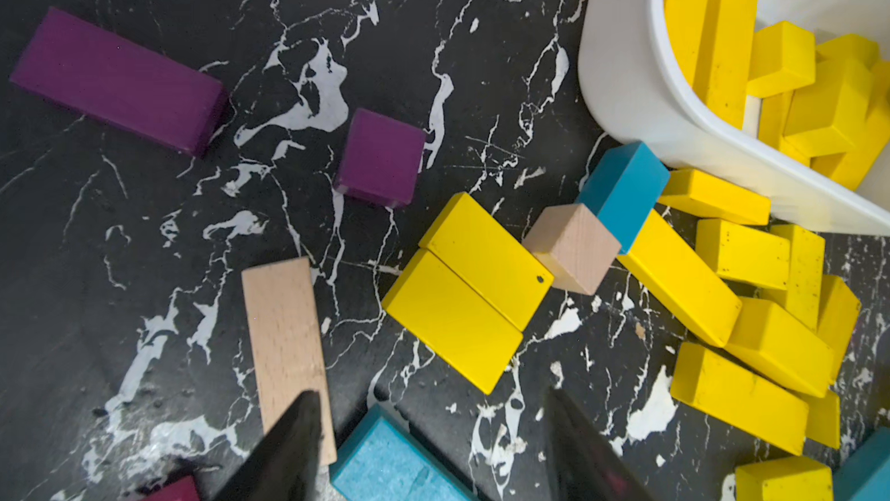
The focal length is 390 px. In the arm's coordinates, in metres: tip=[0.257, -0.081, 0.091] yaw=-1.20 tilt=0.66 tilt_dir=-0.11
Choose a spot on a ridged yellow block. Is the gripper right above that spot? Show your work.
Ridged yellow block: pixel (433, 302)
Where the gripper would land: (373, 335)
Gap right in the picture ~ 0.023 m
Gap up in the picture ~ 0.015 m
Picture right, in the arm's axes = (cos(yaw), sin(yaw)) = (cos(-1.20), sin(-1.20)) = (0.362, -0.932)
Picture up, in the arm's axes = (-sin(yaw), cos(yaw)) = (0.932, 0.362)
Move = gap right * picture right + gap up * picture up = 0.023 * (0.362, -0.932) + 0.015 * (0.932, 0.362) = (0.022, -0.016) m
Goal = tip + move = (0.257, -0.081) + (0.022, -0.016) = (0.279, -0.097) m
Length of the move = sqrt(0.022**2 + (-0.016)**2) = 0.027 m
Lined up (within 0.02 m)? 0.027 >= 0.02, so no
